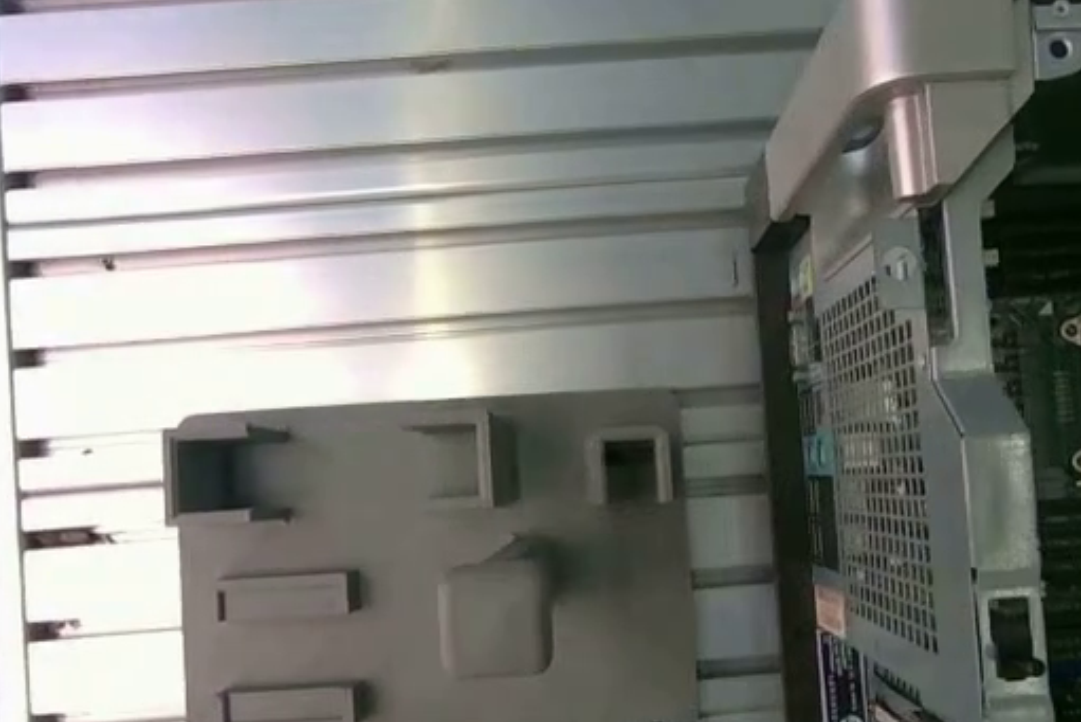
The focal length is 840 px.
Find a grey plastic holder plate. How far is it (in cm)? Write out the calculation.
Position in the image: (314, 648)
Edge pixels: (187, 662), (694, 626)
Size in the image = √((694 − 187)² + (662 − 626)²) = 508 px
Actual size ≈ 21.6 cm
Depth = focal length × actual size ÷ size in the image = 840 × 21.6 ÷ 508 = 35.7 cm
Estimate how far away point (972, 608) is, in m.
0.203
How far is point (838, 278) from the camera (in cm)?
29.0
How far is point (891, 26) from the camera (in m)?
0.209
